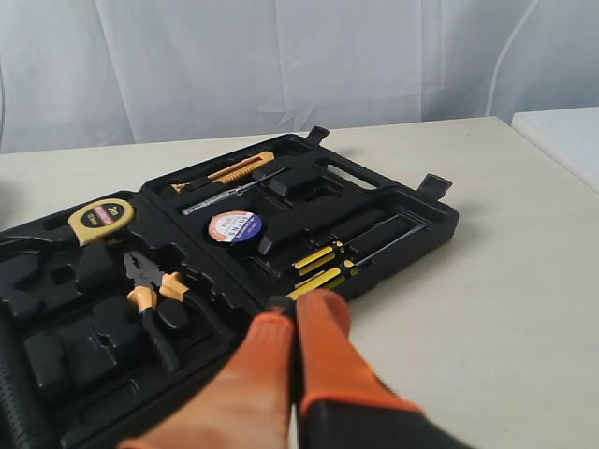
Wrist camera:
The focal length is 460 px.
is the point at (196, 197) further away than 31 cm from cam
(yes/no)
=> yes
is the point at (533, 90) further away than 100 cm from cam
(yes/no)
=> no
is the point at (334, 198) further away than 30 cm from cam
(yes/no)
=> yes
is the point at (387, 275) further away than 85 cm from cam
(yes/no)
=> no
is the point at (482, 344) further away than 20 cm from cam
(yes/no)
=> yes
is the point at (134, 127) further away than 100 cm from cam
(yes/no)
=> no
